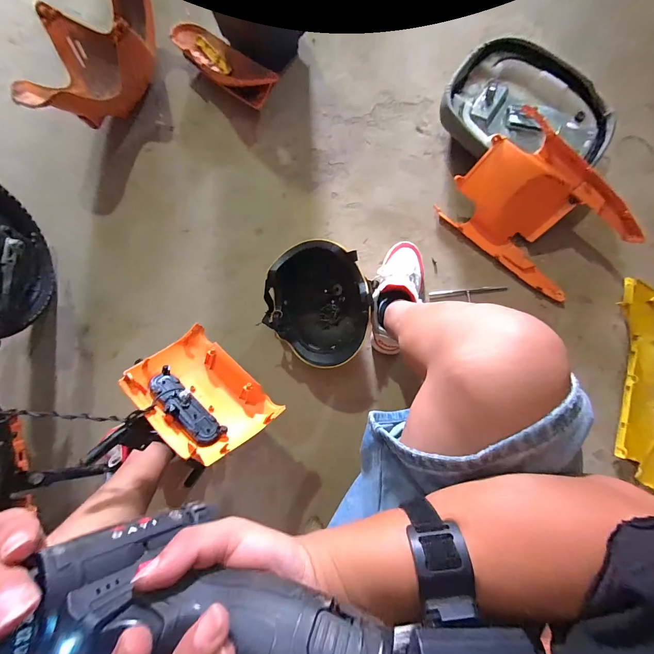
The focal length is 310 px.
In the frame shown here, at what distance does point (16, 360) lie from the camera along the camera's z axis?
0.793 meters

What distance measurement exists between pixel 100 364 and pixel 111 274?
0.783ft

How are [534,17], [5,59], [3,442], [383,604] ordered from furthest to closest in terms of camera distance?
[5,59]
[534,17]
[3,442]
[383,604]

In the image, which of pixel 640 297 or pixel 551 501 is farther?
pixel 640 297

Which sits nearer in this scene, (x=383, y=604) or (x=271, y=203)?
(x=383, y=604)

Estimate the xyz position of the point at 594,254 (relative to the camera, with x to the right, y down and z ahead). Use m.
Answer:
(0.634, -0.172, 0.734)

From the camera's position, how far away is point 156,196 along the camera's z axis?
0.848 m

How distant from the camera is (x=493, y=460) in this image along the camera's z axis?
0.794 feet

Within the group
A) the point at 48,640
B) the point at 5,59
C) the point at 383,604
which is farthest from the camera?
the point at 5,59

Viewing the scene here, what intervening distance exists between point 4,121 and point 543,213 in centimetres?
159.3

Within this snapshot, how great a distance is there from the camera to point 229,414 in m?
0.622

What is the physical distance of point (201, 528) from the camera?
20.4 centimetres

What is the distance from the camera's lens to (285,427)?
0.745 meters

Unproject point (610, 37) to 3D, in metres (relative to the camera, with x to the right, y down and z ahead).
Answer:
(0.726, -0.741, 0.791)

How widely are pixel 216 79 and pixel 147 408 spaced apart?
81.9 centimetres

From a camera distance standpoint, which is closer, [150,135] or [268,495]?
[268,495]

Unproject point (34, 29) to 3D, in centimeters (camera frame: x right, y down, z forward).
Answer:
(-92.4, -94.0, 97.8)

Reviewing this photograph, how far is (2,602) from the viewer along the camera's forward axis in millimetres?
130

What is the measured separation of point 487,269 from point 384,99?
0.535 meters

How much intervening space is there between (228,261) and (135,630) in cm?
74.8

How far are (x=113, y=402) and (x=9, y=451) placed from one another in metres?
0.213

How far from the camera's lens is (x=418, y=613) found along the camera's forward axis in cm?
19.7

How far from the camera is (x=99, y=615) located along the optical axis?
16.0 centimetres
